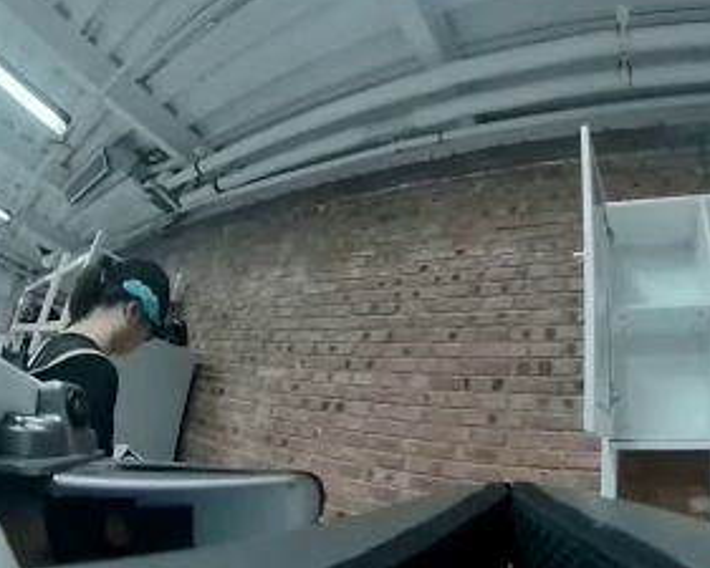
How far apart are pixel (443, 84) and pixel (549, 107) in real space, point to point?
~0.43 meters
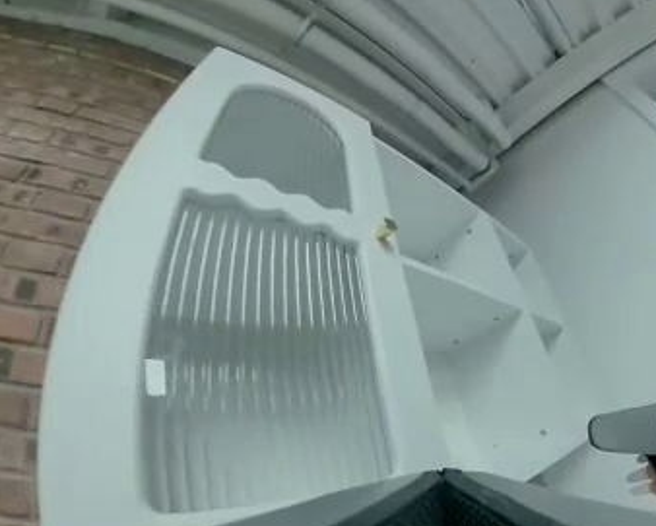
How far apart are pixel (583, 103) and pixel (363, 84) in real space, point to point?
~1.09 meters
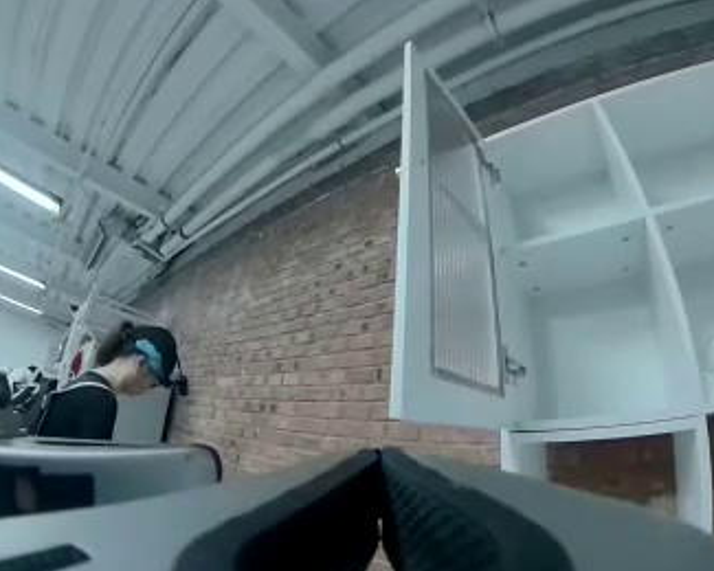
How far apart are pixel (662, 84) and pixel (438, 47) in real space, point to point?
~0.79 meters
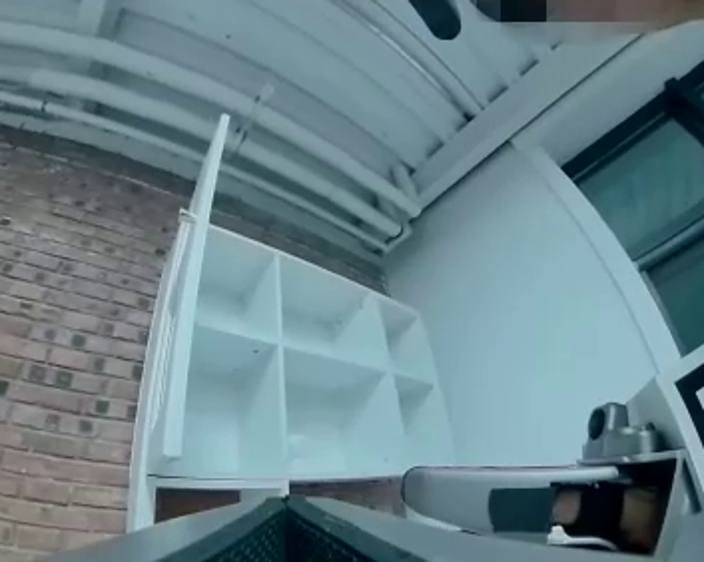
How far apart are pixel (262, 397) and pixel (132, 481) in real space, point to point?
~0.36 meters
